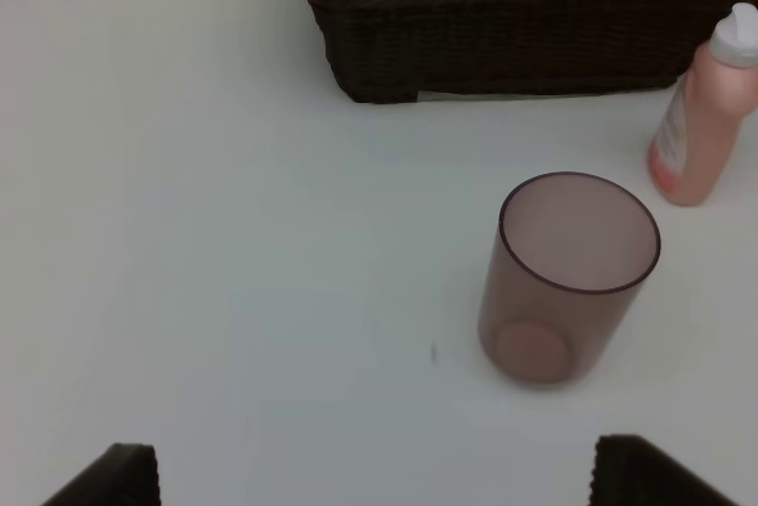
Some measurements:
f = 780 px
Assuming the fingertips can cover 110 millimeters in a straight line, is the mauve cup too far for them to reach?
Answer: Yes.
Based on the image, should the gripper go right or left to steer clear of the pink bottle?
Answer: Left.
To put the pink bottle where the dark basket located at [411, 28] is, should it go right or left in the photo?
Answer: Left.
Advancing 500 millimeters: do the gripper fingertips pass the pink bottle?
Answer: Yes.
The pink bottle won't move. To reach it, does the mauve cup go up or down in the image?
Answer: Up.
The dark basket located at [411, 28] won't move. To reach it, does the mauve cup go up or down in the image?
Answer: Up.
